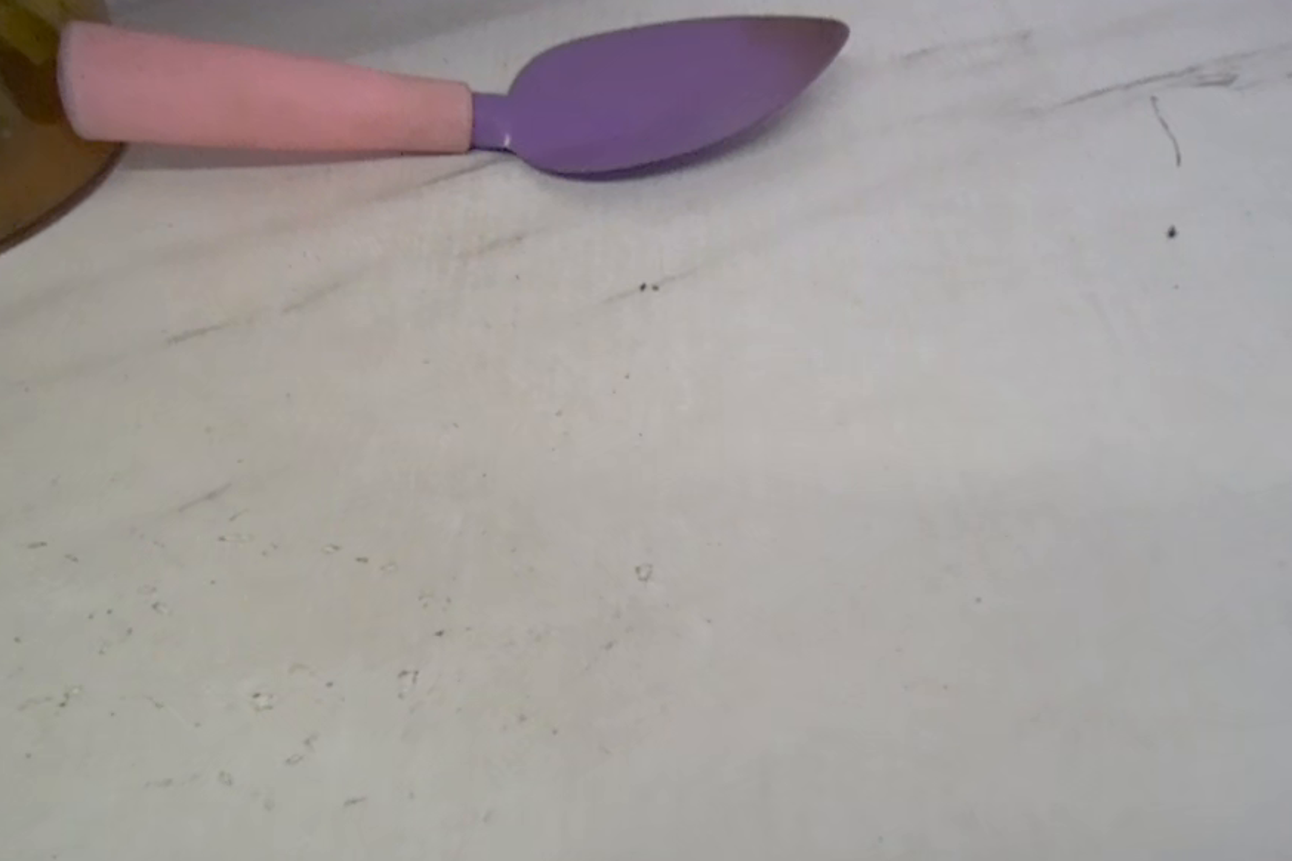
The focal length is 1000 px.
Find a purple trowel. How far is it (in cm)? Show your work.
Position in the image: (634, 98)
Endpoints: (64, 102), (798, 95)
Size in the image = sqrt((798 - 64)**2 + (102 - 95)**2) = 734 px
Real size ~ 19.4 cm
Distance from the camera = focal length * real size / size in the image = 1000 * 19.4 / 734 = 26.4 cm
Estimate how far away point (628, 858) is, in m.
0.159
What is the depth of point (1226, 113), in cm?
30.9
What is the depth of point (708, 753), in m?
0.171
